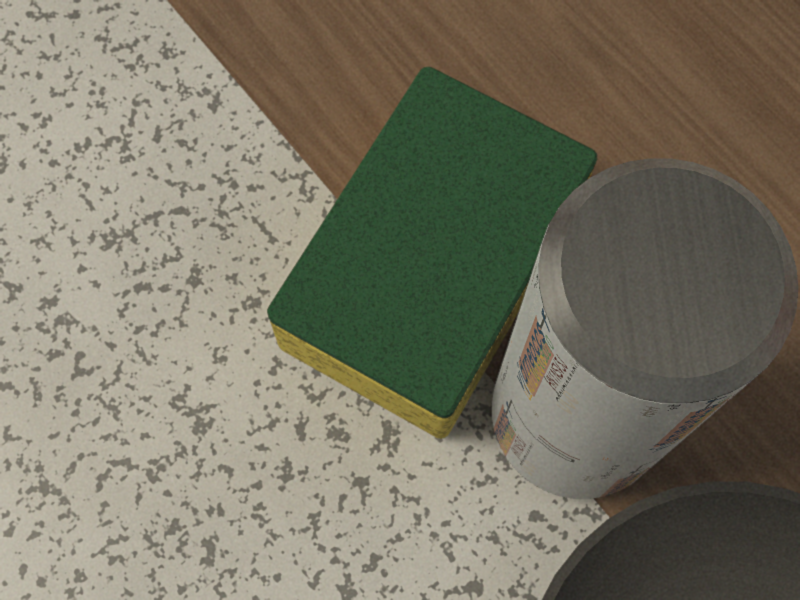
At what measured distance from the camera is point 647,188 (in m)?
0.24

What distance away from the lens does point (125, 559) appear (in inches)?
13.81

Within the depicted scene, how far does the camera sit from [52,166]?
39.1 centimetres

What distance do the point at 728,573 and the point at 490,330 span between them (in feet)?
0.33

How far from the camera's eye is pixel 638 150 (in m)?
0.39

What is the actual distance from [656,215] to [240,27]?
0.696 feet

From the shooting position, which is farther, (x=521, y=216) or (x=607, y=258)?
(x=521, y=216)

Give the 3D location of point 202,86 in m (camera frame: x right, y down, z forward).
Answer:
(-0.067, -0.073, 0.400)

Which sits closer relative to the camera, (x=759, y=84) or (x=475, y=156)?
(x=475, y=156)

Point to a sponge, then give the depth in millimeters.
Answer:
[428, 251], 343 millimeters

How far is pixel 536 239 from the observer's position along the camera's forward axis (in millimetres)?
344

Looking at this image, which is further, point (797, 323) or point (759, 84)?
point (759, 84)

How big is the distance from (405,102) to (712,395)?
0.16 m

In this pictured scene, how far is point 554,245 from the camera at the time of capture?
24.0cm

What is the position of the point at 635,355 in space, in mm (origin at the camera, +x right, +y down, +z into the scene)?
(46, 11, 231)

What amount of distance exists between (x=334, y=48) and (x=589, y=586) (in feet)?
0.65

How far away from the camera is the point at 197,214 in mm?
386

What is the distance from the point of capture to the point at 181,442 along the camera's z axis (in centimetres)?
36.2
